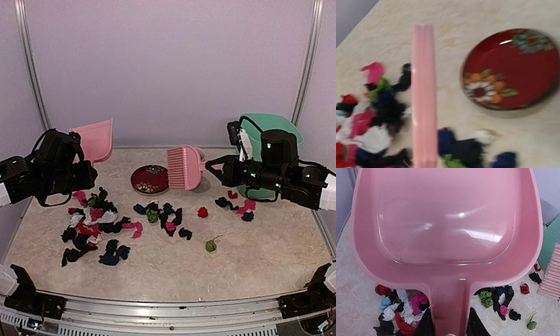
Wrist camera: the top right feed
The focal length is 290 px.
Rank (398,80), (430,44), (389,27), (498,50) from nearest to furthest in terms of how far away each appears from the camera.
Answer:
(430,44)
(498,50)
(398,80)
(389,27)

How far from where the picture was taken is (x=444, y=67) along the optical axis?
1.735 ft

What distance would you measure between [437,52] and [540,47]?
0.199m

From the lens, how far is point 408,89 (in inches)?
20.98

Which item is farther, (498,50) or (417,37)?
(498,50)

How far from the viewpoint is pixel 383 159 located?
437mm

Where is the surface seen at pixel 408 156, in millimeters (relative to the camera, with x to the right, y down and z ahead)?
(-59, 108, 430)

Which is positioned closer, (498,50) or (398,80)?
(498,50)

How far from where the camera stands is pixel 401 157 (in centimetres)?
42.6

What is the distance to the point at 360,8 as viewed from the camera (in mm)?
829

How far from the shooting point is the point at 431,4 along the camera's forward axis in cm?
67.7

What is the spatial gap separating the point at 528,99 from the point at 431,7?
361 mm

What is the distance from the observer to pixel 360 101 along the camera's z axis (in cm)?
55.8

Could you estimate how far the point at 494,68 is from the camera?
47.0cm

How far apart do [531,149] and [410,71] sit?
0.874 ft

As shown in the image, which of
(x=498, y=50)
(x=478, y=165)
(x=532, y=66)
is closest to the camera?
(x=478, y=165)

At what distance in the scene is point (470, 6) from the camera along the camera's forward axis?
0.610m

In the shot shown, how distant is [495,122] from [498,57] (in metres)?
0.117

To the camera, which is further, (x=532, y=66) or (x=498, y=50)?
(x=498, y=50)

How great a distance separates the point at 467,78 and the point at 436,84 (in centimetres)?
6.6

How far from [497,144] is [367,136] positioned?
0.204 m

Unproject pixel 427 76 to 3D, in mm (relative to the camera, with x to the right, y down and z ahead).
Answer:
(-9, -3, 120)

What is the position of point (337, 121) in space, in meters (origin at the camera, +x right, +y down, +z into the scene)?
(-0.201, 0.071, 0.514)
